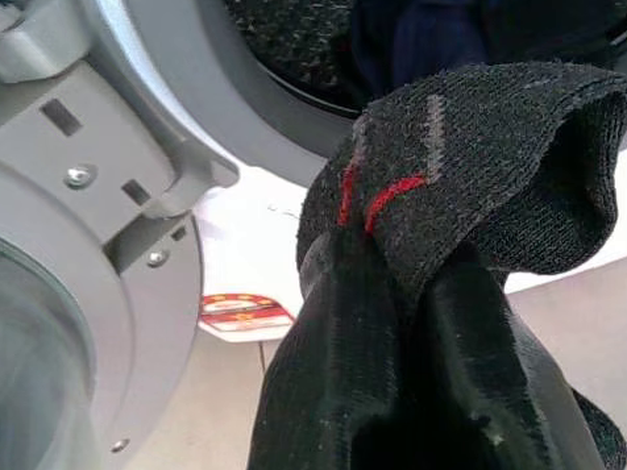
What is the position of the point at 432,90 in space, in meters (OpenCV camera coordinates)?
(0.020, -0.024, 0.087)

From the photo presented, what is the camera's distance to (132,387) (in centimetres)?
27.5

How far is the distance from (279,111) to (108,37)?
105 mm

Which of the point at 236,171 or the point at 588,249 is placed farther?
the point at 236,171

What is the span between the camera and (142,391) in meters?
0.283

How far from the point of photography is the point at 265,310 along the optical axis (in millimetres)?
396

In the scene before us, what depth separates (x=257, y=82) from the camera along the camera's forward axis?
0.256 metres

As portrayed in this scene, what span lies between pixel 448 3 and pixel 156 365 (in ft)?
1.021

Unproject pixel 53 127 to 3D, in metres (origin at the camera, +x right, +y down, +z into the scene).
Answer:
(-0.084, -0.035, 0.178)

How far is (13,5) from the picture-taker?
0.164 metres

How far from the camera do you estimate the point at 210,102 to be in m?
0.224

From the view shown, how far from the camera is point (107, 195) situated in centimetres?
20.6

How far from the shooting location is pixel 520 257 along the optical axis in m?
0.096

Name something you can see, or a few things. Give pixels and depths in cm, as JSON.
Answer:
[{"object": "dark sock", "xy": [484, 174], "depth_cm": 7.1}]

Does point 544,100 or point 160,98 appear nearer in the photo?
point 544,100

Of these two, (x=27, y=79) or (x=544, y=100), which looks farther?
(x=27, y=79)

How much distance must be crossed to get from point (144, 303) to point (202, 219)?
5.2 centimetres

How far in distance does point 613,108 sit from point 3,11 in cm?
16.8
